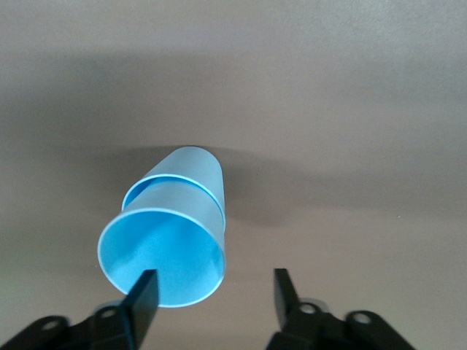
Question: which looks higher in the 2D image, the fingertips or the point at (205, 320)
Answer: the fingertips

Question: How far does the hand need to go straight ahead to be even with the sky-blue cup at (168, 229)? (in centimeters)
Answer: about 7.1 cm

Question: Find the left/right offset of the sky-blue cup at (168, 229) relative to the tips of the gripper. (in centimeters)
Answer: left: 4.4 cm

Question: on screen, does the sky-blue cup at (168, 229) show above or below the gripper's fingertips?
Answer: above

